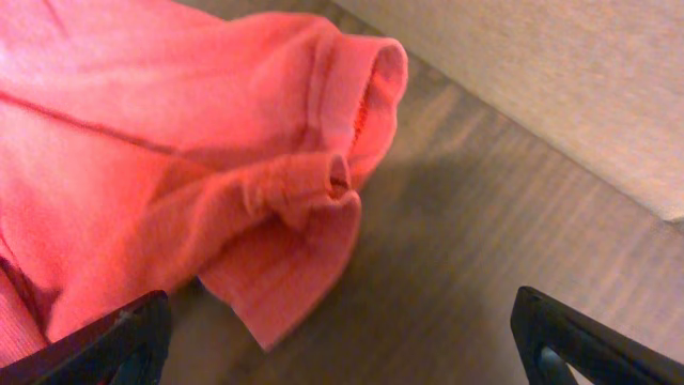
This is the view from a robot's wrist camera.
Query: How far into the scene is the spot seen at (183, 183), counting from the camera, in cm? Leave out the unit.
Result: 12.7
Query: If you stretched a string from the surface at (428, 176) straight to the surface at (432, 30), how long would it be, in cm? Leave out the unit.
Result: 5.7
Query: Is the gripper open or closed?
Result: It is open.
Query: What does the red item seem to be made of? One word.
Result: Fabric
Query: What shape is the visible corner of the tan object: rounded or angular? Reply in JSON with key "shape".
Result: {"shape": "angular"}
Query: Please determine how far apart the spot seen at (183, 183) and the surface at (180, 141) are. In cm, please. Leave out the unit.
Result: 1.8
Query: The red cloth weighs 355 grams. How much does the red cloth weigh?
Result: The red cloth weighs 355 grams.
